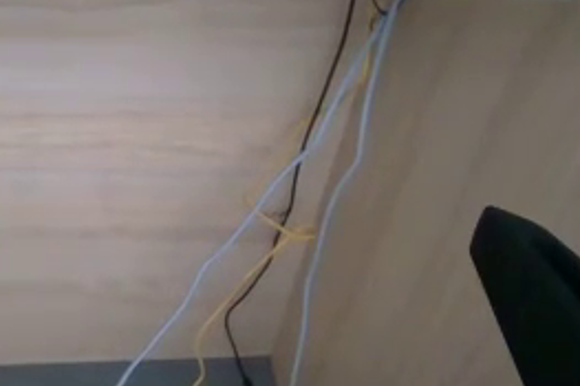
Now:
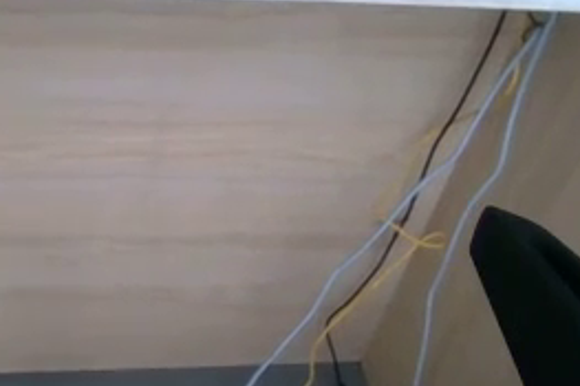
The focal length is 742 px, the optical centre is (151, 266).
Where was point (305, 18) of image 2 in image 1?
[154, 8]
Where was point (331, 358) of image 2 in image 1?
[232, 353]
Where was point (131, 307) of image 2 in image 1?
[25, 300]
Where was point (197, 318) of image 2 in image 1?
[95, 312]
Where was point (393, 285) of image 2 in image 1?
[289, 279]
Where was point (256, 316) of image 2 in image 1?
[155, 310]
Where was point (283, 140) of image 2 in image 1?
[151, 130]
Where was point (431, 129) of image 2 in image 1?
[301, 119]
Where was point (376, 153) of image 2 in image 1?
[249, 144]
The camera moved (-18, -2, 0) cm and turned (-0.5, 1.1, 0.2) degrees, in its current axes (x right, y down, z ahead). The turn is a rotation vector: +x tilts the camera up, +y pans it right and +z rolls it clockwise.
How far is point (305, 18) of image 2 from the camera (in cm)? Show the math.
Match in image 1: (154, 8)
Lens distortion: small
Corrected for the turn = (154, 8) rotated by (0.5, -1.1, -0.2) degrees = (139, 1)
Parallax in x = 139 - 305 = -166 px
Pixels from centre = 139 - 151 = -12 px
Depth = (focal length · move right - pixels from centre · move ahead) / parallax = (742 · (-18) - (-12) · 0) / (-166) = (-13356 - 0) / (-166) = -13356 / (-166) = 80.5 cm
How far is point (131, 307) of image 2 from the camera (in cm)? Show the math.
Match in image 1: (25, 300)
Lens distortion: small
Corrected for the turn = (25, 300) rotated by (0.5, -1.1, -0.2) degrees = (10, 294)
Parallax in x = 10 - 131 = -121 px
Pixels from centre = 10 - 151 = -141 px
Depth = (focal length · move right - pixels from centre · move ahead) / parallax = (742 · (-18) - (-141) · 0) / (-121) = (-13356 - 0) / (-121) = -13356 / (-121) = 110.4 cm
